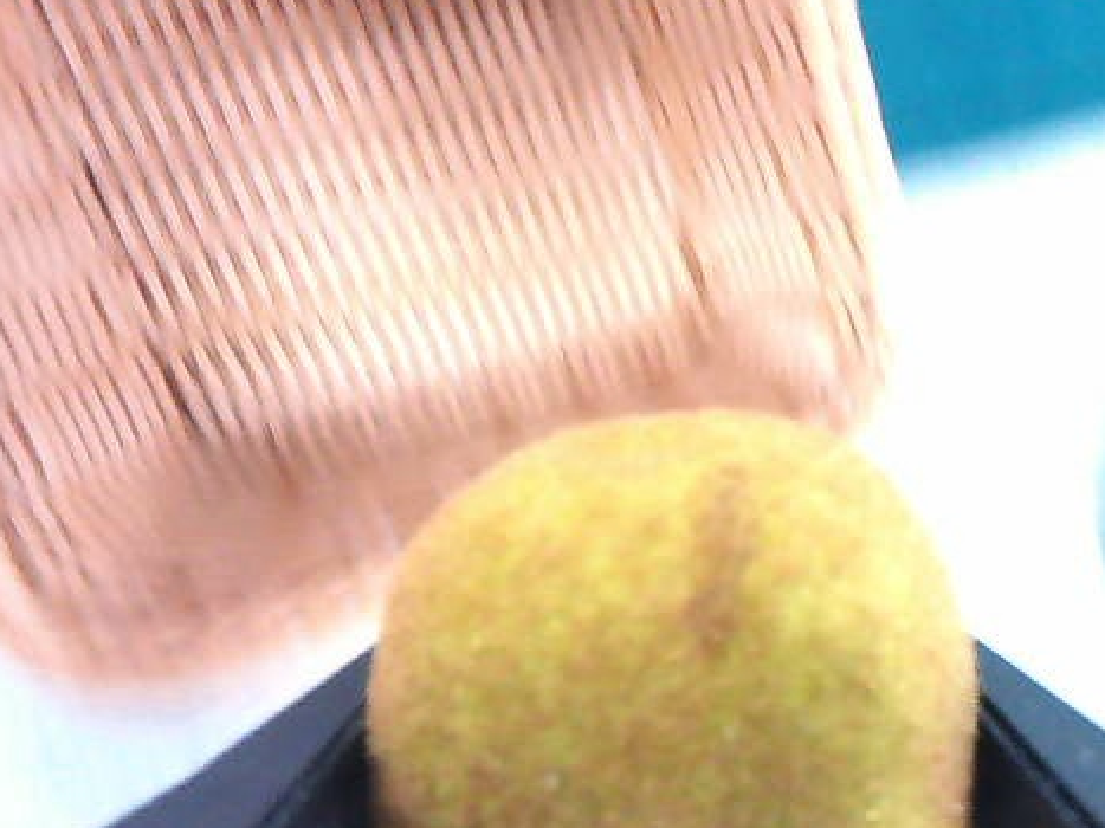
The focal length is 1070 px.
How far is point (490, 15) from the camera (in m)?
0.260
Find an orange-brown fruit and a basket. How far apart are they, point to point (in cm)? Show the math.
Orange-brown fruit: pixel (673, 691), depth ≈ 8.0 cm
Basket: pixel (372, 268), depth ≈ 26.2 cm
Gap in the image plane ≈ 9.0 cm
Depth gap = 26.2 - 8.0 = 18.2 cm
Distance = √(gap in the image plane² + depth gap²) = √(9.0² + 18.2²) = 20.3 cm
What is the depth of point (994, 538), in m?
0.318
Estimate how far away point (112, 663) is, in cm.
20.8
